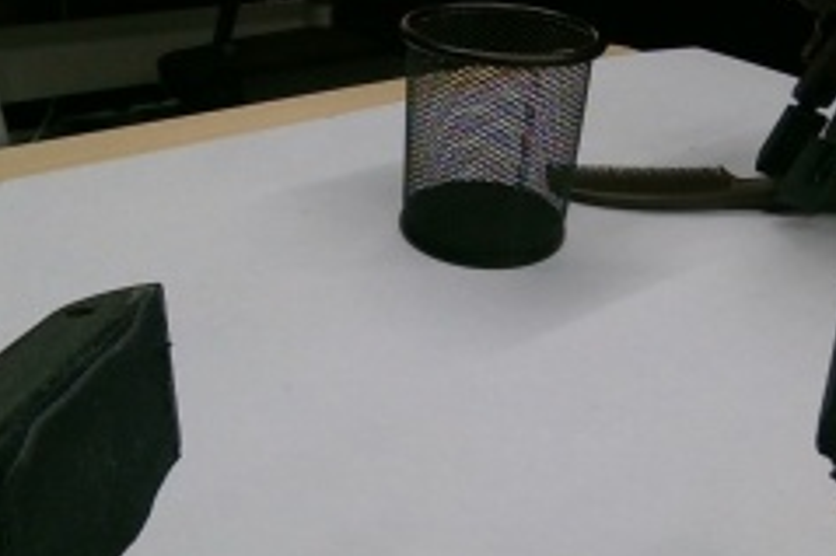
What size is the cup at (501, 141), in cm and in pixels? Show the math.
True size ≈ 12.6 cm
Edge pixels: (499, 267), (504, 5)
Apparent size = sqrt((504 - 499)^2 + (267 - 5)^2) = 262 px
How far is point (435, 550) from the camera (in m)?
0.224
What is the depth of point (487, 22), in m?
0.359
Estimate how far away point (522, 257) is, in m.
0.358
